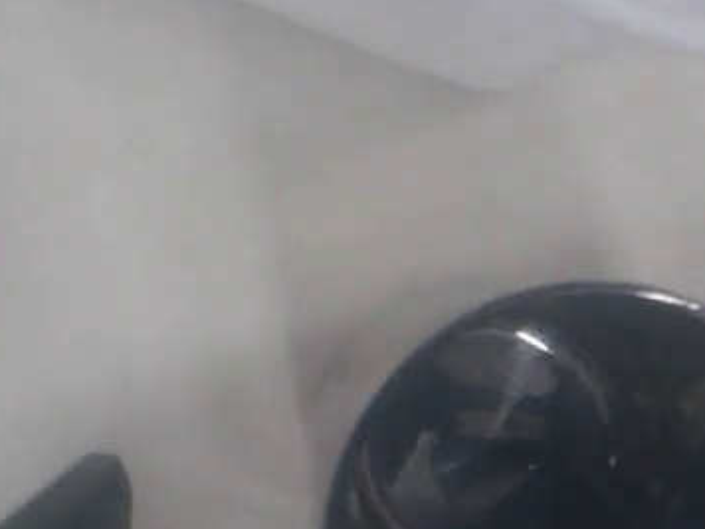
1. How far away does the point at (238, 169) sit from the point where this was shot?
8.6 in.
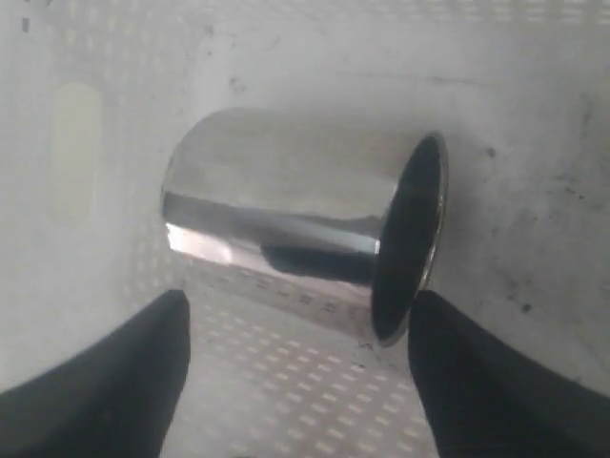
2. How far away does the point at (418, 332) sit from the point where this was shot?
4.4 in.
